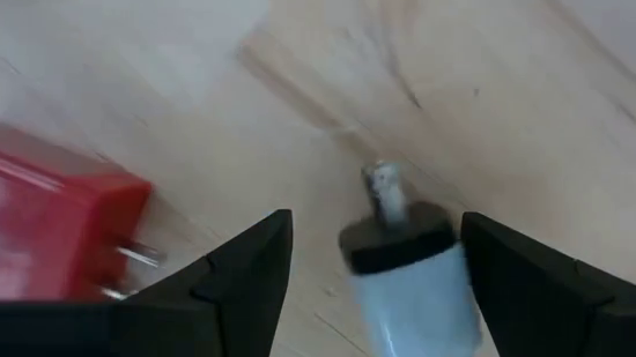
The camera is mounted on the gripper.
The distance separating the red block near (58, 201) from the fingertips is 8.3 centimeters.
